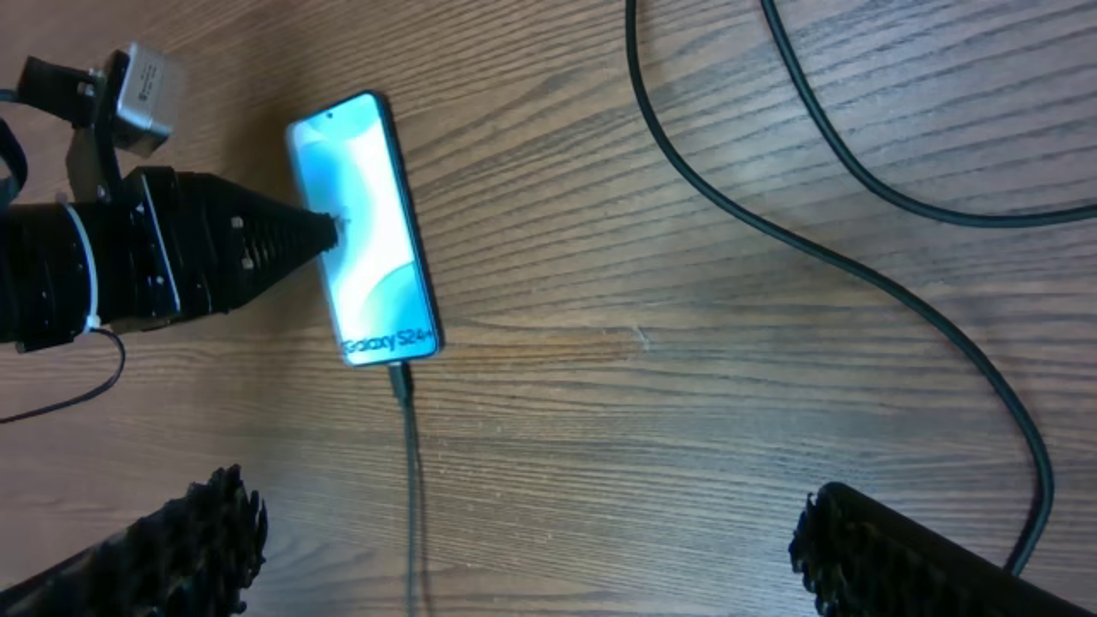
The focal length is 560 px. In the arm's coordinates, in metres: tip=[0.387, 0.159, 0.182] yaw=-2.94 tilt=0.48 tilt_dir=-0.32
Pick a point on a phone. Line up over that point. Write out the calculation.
Phone: at (345, 151)
Spot straight below the gripper: (709, 309)
Offset right in the image ~ -0.216 m
Offset up in the image ~ 0.078 m
Image right, in the arm's axes = (cos(yaw), sin(yaw)) = (cos(-2.94), sin(-2.94)) = (-0.980, -0.200)
Image up, in the arm's axes = (-sin(yaw), cos(yaw)) = (0.200, -0.980)
Move = offset right * image right + offset up * image up = -0.216 * (-0.980, -0.200) + 0.078 * (0.200, -0.980) = (0.227, -0.033) m
Goal = tip + move = (0.387, 0.159) + (0.227, -0.033) = (0.614, 0.126) m
Distance to move = sqrt(0.227**2 + (-0.033)**2) = 0.229 m
Lined up before the move (within 0.02 m)? 0.229 >= 0.02, so no
